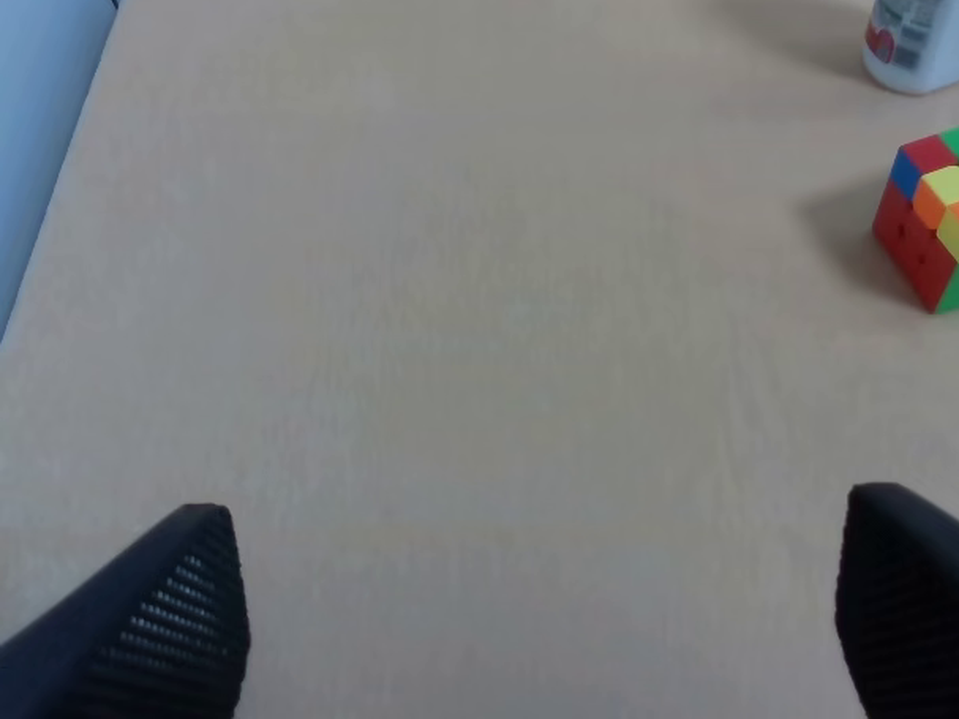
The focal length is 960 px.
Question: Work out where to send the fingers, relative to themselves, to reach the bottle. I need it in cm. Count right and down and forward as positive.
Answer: +20.5, -3.4, +38.8

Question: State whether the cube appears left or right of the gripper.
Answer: right

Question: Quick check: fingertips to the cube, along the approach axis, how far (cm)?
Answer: 28.8

